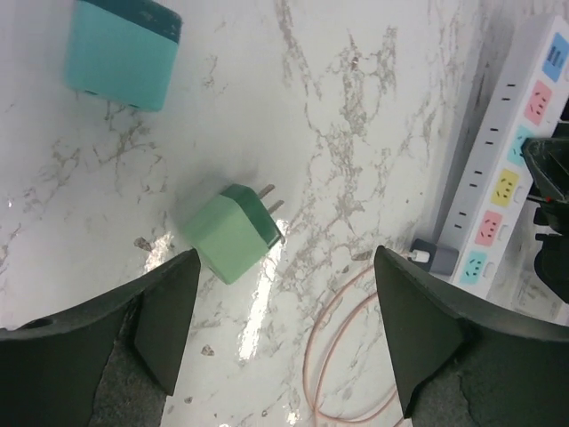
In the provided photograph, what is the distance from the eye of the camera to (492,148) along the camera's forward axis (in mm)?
325

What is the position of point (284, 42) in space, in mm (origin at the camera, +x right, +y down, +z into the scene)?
(-4, -109, 219)

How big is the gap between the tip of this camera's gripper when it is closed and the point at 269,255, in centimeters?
9.4

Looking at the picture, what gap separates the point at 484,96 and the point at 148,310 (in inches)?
16.19

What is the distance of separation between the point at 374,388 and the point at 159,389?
304 millimetres

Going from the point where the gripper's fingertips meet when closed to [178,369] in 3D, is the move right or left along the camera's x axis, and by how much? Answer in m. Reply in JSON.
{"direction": "left", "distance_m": 0.038}

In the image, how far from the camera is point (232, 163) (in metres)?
0.21

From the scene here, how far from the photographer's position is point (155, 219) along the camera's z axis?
0.19 meters

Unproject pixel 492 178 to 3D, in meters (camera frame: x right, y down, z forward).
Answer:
(0.190, -0.034, 0.323)

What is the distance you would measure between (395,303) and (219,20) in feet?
0.57

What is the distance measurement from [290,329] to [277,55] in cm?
19.4

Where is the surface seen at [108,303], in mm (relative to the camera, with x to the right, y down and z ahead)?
(-46, 22, 87)

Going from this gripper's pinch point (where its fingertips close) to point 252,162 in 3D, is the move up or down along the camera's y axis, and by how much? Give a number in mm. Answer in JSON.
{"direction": "up", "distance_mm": 52}

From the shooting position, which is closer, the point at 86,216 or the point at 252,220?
the point at 86,216

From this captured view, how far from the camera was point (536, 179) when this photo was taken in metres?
0.35

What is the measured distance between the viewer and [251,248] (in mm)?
200

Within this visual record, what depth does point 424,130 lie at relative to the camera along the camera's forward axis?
0.32m

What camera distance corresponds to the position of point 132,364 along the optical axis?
0.284ft

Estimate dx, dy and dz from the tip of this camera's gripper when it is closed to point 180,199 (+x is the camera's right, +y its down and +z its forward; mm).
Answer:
(-60, -27, 48)

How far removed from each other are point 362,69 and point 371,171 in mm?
79

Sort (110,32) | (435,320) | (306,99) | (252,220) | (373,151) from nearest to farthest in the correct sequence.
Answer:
(435,320) → (110,32) → (252,220) → (306,99) → (373,151)

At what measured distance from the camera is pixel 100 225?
0.573 ft

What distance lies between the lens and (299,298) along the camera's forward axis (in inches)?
10.48

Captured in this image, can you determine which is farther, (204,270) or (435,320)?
(204,270)

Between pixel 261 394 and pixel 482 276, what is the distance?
25.5 centimetres

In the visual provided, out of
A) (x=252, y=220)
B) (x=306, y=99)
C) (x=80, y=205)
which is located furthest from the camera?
(x=306, y=99)

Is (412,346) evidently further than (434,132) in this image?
No
